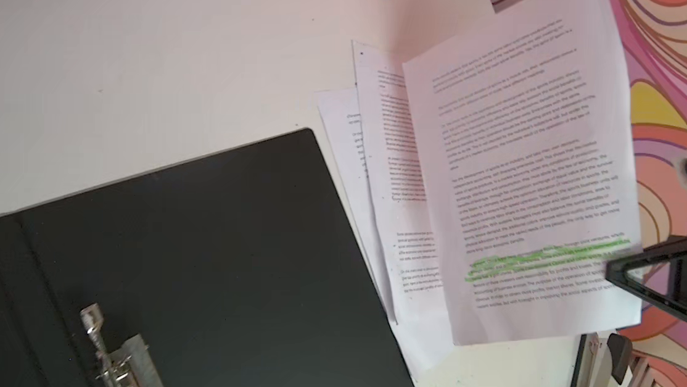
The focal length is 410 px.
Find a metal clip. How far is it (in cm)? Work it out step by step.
Location: (130, 378)
Edges: (100, 379), (150, 358)
Apparent size = √((150 − 100)² + (379 − 358)²) = 54 px
Actual size ≈ 3.5 cm
Distance from the camera = focal length × actual size / apparent size = 410 × 3.5 / 54 = 26.6 cm
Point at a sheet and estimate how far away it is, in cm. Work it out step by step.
Location: (521, 90)
Edges: (422, 172), (632, 146)
Apparent size = √((632 − 422)² + (172 − 146)²) = 212 px
Actual size ≈ 19.6 cm
Distance from the camera = focal length × actual size / apparent size = 410 × 19.6 / 212 = 37.9 cm
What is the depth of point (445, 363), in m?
0.459
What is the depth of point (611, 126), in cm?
35.3
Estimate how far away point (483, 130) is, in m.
0.413
